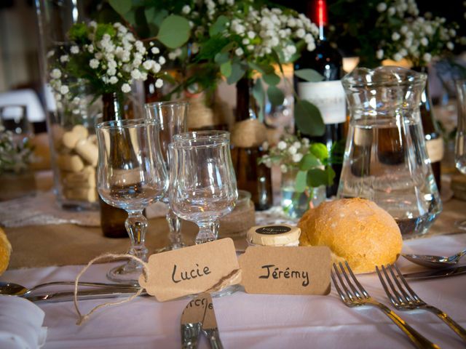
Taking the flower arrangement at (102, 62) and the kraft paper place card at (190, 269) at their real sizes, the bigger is the flower arrangement.
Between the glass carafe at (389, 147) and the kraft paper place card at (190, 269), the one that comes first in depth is the kraft paper place card.
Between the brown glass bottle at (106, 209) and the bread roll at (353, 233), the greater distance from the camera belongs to the brown glass bottle.
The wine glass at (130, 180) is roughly 2.7 inches across.
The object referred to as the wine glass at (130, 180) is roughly 6.1 inches long.
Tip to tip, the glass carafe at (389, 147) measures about 7.3 inches.
